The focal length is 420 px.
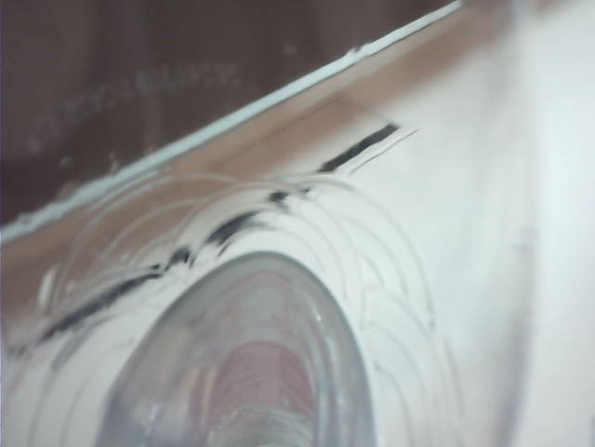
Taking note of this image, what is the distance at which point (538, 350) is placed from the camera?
23.6 centimetres

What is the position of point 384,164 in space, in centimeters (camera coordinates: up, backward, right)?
(5.4, -37.6, 7.0)

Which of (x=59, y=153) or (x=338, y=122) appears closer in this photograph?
(x=59, y=153)

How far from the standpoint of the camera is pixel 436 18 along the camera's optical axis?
0.575 meters

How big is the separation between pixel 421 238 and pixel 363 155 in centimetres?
11.5

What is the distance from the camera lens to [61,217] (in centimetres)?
39.9

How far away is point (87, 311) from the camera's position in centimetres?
30.9

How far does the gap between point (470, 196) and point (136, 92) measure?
11.83 inches

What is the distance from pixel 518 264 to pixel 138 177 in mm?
348

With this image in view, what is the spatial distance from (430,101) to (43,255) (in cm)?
39.2

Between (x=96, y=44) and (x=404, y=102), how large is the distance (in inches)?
11.42

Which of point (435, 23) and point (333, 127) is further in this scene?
point (435, 23)

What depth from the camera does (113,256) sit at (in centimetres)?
34.7

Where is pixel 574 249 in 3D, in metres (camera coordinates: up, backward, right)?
(-0.016, -0.279, 0.177)

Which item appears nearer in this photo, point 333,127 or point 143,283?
point 143,283

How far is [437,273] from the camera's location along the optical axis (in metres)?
0.284

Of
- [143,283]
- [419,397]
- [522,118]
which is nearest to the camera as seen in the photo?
[419,397]

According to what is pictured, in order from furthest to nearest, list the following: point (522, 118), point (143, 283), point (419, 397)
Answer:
point (522, 118), point (143, 283), point (419, 397)

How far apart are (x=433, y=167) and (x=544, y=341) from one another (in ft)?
0.557

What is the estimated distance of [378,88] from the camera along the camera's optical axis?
0.473 metres

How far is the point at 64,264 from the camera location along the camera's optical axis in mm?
351

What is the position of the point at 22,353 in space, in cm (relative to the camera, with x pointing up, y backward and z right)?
(-8.8, -29.1, -19.4)

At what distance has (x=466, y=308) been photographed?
0.857 feet
